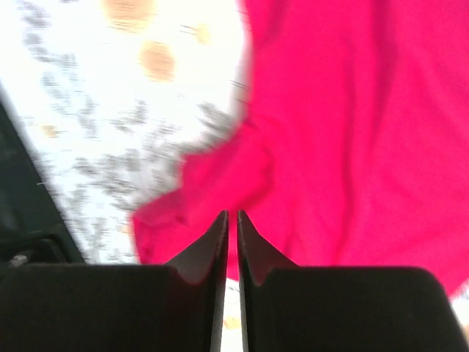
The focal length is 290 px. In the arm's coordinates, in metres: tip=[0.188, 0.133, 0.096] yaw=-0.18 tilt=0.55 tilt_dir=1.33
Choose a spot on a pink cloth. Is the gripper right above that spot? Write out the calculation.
Pink cloth: pixel (344, 164)
Where the gripper would land: (230, 174)
Gap right in the picture ≈ 0.092 m
Gap up in the picture ≈ 0.004 m
Picture right, in the arm's axes = (cos(yaw), sin(yaw)) = (cos(-0.18), sin(-0.18)) = (0.984, -0.179)
Picture up, in the arm's axes = (-sin(yaw), cos(yaw)) = (0.179, 0.984)
Move = gap right · picture right + gap up · picture up = 0.092 · (0.984, -0.179) + 0.004 · (0.179, 0.984) = (0.091, -0.013) m
Goal = tip + move = (0.188, 0.133) + (0.091, -0.013) = (0.279, 0.120) m
Length of the move = √(0.091² + (-0.013)²) = 0.092 m
Lined up (within 0.02 m)? 0.092 ≥ 0.02, so no
